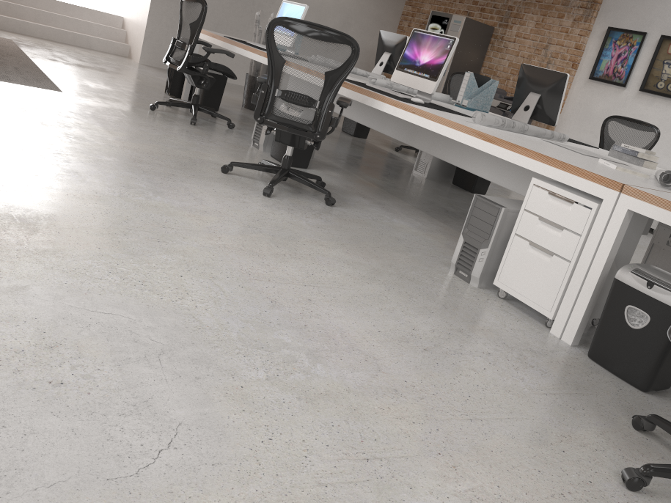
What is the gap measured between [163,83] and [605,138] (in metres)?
4.95

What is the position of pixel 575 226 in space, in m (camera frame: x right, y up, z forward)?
(1.11, 0.12, 3.03)

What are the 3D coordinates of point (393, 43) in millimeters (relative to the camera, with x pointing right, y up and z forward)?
(604, 2168, 6702)

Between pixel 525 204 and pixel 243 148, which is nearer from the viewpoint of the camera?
pixel 525 204

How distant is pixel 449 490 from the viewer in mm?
1738

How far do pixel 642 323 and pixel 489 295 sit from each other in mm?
822

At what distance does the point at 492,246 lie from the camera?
340 cm

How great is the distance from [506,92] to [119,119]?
5.89 m

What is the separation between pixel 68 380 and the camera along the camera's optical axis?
1.71 m

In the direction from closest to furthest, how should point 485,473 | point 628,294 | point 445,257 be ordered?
point 485,473
point 628,294
point 445,257

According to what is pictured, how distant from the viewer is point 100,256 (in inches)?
98.3

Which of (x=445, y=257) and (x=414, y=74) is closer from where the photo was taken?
(x=445, y=257)

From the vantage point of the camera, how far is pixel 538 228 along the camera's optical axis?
320 centimetres

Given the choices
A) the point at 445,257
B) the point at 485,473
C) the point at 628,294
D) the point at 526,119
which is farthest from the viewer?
the point at 526,119

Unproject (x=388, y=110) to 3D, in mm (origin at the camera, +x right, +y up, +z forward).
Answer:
(338, 905, 4135)

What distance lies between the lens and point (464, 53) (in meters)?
9.18

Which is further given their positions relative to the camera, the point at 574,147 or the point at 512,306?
the point at 574,147

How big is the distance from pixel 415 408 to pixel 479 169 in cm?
289

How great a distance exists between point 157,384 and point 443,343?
125cm

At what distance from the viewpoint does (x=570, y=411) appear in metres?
2.39

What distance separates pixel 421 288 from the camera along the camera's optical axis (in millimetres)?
3211

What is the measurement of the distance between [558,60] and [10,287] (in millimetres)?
7952

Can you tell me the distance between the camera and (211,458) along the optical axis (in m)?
1.59
